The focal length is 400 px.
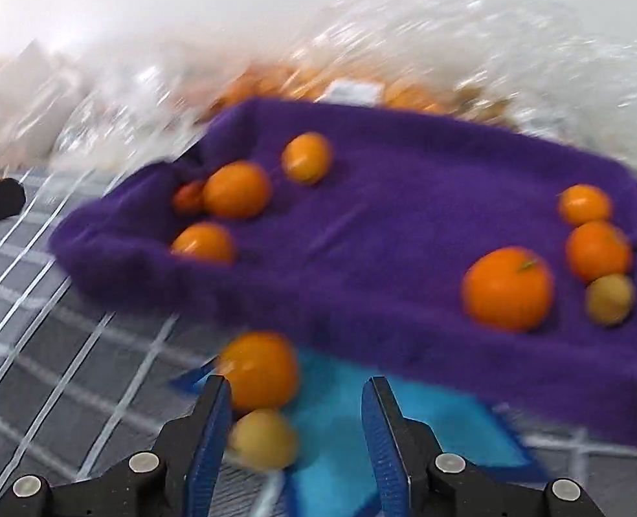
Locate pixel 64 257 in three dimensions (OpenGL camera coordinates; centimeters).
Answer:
(-14.2, 0.3, -19.2)

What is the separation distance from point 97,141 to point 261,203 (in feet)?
0.69

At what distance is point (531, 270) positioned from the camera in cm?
16.3

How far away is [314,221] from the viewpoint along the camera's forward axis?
0.811ft

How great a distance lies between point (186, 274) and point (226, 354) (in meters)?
0.05

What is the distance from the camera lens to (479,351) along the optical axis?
0.14 m

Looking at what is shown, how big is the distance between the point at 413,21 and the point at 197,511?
0.42m

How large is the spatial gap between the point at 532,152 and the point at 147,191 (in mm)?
278

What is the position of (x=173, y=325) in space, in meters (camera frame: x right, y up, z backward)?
(-0.076, -0.035, -0.198)

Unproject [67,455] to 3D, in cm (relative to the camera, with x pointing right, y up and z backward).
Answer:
(-11.6, -9.0, -14.1)

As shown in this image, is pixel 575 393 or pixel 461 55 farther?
pixel 461 55

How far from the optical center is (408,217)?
247mm

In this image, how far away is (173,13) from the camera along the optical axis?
45.2cm

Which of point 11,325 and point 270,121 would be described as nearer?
point 11,325

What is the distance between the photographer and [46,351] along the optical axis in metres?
0.18

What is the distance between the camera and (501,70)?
1.078 feet

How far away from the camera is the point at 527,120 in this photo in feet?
0.96

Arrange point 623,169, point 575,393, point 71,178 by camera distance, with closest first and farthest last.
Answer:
point 575,393 < point 623,169 < point 71,178

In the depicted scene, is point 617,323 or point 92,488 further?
point 617,323

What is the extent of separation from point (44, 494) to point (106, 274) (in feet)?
0.50

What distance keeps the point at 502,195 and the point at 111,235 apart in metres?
0.26

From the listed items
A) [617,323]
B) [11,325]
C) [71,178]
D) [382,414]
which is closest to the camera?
[382,414]

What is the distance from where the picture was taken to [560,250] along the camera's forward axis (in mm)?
219
